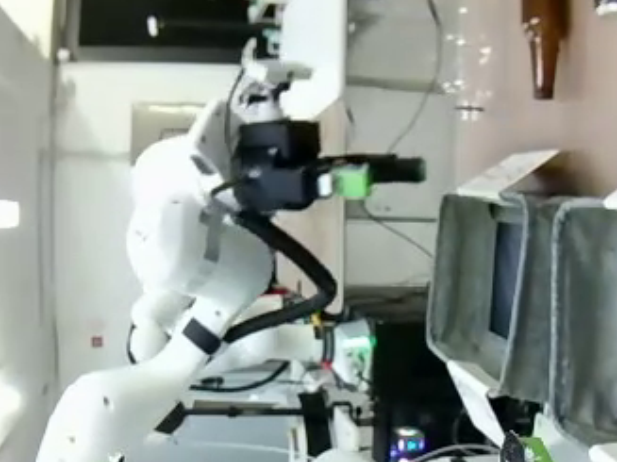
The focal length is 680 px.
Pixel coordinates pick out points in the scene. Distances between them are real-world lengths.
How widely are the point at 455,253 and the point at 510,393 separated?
0.304 metres

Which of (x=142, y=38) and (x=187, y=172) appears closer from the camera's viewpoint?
(x=187, y=172)

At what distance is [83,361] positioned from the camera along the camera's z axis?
5.871 m

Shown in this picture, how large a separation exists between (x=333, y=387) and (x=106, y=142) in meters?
4.455

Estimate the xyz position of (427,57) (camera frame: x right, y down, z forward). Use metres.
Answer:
(0.508, -0.749, 2.860)

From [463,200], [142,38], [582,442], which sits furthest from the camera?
[142,38]

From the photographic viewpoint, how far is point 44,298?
5.453 m

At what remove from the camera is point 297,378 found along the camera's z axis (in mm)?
2254

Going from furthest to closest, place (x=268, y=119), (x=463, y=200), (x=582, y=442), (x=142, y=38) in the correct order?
1. (x=142, y=38)
2. (x=463, y=200)
3. (x=268, y=119)
4. (x=582, y=442)

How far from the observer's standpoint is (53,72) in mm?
5797

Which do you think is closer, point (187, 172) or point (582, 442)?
point (582, 442)

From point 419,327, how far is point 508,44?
1.226 m

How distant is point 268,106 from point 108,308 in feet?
18.394

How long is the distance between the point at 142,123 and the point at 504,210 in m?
5.523

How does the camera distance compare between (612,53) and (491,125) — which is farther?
(491,125)

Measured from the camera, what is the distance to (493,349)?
35.15 inches

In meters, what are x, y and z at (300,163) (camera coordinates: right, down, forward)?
(-0.007, -0.064, 0.647)

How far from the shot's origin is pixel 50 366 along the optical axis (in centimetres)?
556.0

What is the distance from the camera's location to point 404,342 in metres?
1.984

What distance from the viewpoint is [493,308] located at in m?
0.935

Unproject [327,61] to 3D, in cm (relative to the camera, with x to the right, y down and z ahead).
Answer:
(6.0, -52.6, 208.3)

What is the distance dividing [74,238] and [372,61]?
3876mm

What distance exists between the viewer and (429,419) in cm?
217.1
